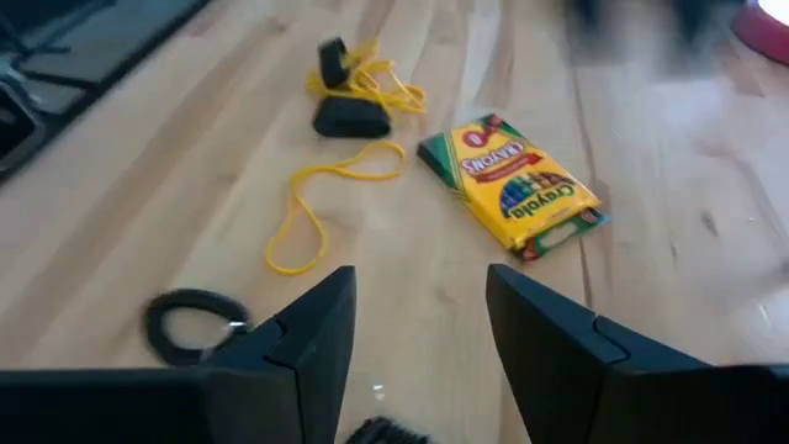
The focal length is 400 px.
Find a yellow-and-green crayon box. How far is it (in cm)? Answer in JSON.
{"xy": [533, 205], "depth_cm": 24.3}
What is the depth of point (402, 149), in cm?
28.7
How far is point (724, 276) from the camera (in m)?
0.23
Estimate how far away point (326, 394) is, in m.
0.07
